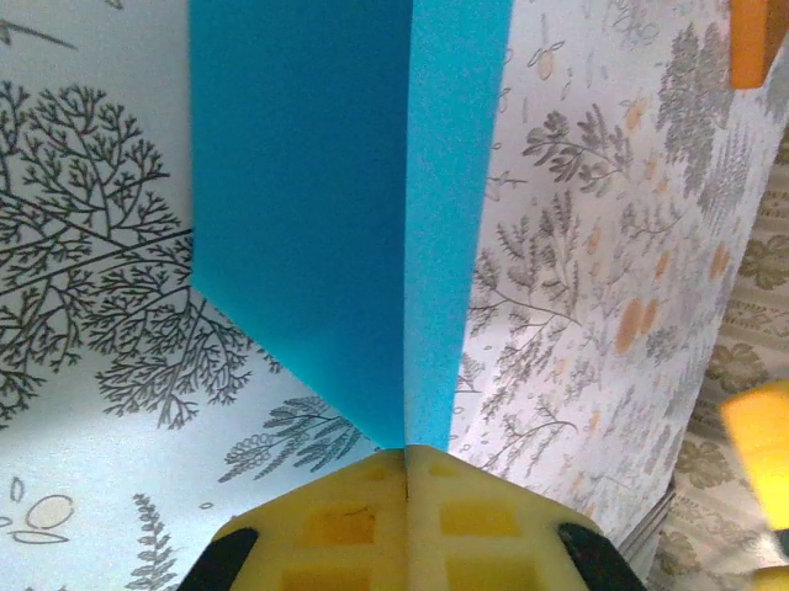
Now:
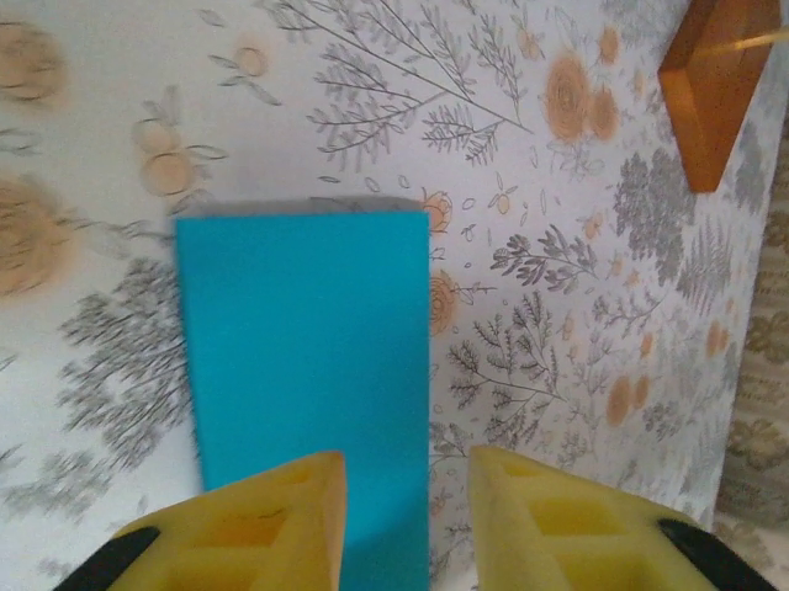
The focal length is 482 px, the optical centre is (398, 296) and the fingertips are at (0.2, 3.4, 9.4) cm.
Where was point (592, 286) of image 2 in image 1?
[624, 190]
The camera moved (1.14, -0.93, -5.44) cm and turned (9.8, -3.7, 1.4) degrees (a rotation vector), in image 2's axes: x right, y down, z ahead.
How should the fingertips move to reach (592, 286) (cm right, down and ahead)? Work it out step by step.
Match in image 1: (624, 190)
Lens distortion: small
Without the rotation = (624, 190) rotated by (-9.8, 3.7, -1.4) degrees = (656, 266)
Parallax in x = 656 - 592 = 64 px
Pixels from centre = 656 - 398 = 258 px
Depth = (focal length * move right - pixels from centre * move ahead) / parallax = (482 * 1.14 - 258 * (-5.44)) / 64 = (549.48 - (-1403.52)) / 64 = 1953 / 64 = 30.5 cm
Right of the camera = (x - centre x) * depth / focal length = (592 - 398) * 30.5 / 482 = 12.3 cm
Down from the camera = (y - centre y) * depth / focal length = (286 - 296) * 30.5 / 482 = -0.6 cm
Offset = (right, down, depth) - fingertips = (12.3, -0.6, 30.5) - (0.2, 3.4, 9.4) = (12.1, -4.0, 21.1) cm
Between the fingers? no
